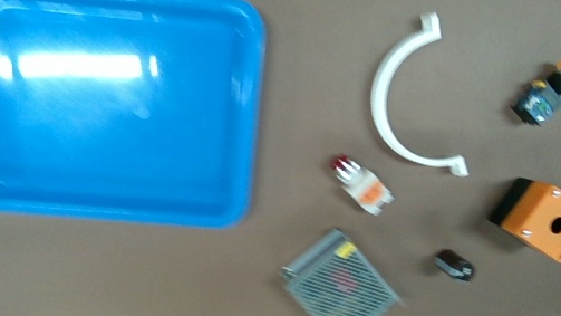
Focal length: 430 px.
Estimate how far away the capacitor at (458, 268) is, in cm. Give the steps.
Physical span ≈ 5.2 cm
Edges: (436, 254), (472, 277)
Apparent span = √((472 − 436)² + (277 − 254)²) = 43 px
Distance from the camera = focal length × physical span ÷ apparent span = 430 × 5.2 ÷ 43 = 52.0 cm
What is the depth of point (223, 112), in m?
0.53
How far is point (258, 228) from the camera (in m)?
0.56
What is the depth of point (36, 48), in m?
0.50
